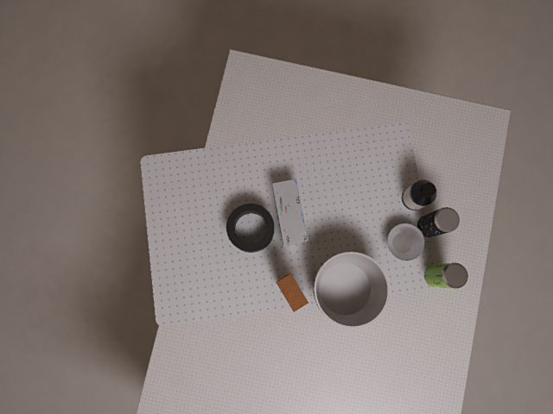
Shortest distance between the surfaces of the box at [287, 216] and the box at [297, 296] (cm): 6.5
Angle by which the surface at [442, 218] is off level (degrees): 0
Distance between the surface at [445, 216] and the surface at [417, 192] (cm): 8.2
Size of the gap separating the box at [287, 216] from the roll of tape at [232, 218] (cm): 1.2
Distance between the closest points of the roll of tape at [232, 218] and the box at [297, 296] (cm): 8.0
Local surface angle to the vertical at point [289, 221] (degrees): 90
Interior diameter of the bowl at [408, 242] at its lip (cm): 8.3
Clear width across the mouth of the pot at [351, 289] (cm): 15.0
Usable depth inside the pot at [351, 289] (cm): 10.3
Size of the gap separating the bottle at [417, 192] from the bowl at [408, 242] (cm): 3.9
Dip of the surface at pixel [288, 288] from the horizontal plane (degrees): 0
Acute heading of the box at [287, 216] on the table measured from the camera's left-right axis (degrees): 80
